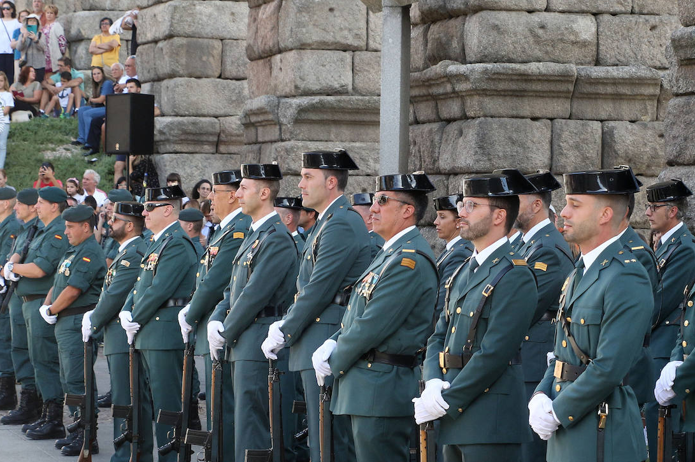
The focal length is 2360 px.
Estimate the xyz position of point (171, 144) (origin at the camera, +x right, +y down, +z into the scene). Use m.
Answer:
(-2.15, -1.05, 28.89)

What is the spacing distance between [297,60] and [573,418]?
12048 millimetres

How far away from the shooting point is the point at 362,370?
10.2m

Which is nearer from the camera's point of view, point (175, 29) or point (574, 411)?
point (574, 411)

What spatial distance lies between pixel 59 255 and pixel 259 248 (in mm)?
5508

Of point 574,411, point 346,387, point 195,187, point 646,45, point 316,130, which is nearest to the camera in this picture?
point 574,411

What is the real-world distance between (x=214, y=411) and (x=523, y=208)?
2.01 metres

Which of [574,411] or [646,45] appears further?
[646,45]

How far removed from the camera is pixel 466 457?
935 centimetres

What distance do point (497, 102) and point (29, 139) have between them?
1958cm

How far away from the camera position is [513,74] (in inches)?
604

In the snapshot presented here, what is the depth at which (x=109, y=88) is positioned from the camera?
3338 cm

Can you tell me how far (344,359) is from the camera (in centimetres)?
1017

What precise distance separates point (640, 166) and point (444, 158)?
1381 millimetres

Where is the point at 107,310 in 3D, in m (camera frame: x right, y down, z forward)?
(-1.52, 0.50, 14.98)

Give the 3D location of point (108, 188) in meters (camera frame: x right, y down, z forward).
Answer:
(-3.24, -0.57, 32.06)

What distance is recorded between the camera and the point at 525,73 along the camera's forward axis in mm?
15442

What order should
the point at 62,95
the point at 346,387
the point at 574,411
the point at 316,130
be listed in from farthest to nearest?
the point at 62,95
the point at 316,130
the point at 346,387
the point at 574,411

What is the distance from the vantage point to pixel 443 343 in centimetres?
974

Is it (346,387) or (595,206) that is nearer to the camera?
(595,206)

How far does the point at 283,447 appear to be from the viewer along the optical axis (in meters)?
11.6

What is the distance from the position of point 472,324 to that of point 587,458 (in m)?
1.15

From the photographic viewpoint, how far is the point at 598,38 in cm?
1615
